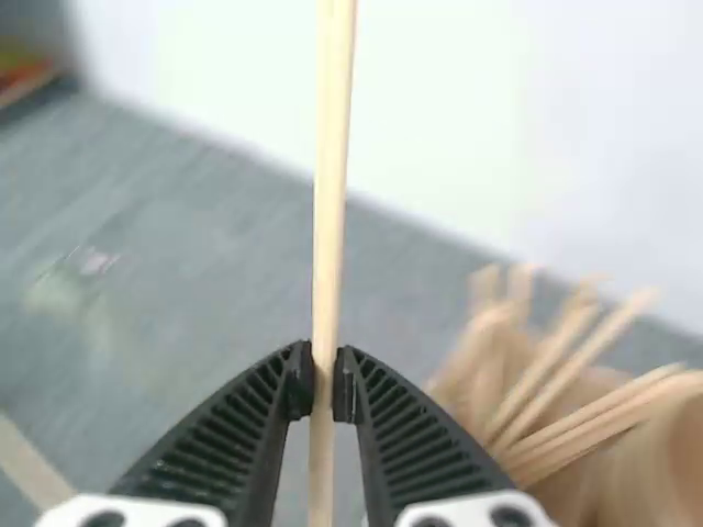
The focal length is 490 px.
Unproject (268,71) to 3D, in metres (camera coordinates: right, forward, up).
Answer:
(-0.085, 0.445, 0.172)

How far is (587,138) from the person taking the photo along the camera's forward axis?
368 millimetres

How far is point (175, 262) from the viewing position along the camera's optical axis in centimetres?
40.4

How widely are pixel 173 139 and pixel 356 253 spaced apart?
221 millimetres

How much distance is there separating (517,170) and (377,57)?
146mm

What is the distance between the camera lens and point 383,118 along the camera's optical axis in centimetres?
42.7

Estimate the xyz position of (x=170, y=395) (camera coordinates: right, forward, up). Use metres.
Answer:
(-0.131, 0.340, -0.090)

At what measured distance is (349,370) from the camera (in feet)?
0.380

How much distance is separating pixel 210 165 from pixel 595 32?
1.114 feet

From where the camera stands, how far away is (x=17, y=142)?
463 mm

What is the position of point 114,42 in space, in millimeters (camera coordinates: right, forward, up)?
(-248, 497, 222)

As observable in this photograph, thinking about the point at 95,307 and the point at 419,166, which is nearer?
the point at 95,307

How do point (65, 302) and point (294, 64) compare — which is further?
point (294, 64)

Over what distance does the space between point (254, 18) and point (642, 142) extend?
0.318 m

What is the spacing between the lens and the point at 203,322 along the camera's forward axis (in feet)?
1.235

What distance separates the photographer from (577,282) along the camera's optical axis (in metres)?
0.448

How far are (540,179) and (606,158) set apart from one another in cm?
5.1

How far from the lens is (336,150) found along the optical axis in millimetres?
103

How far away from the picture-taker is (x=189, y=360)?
1.170ft

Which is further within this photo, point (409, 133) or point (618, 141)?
point (409, 133)

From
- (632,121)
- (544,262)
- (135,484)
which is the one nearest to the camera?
(135,484)

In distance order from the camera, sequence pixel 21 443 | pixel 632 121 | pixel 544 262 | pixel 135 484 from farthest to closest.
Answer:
pixel 544 262, pixel 632 121, pixel 21 443, pixel 135 484

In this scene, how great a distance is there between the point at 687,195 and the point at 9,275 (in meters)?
0.512
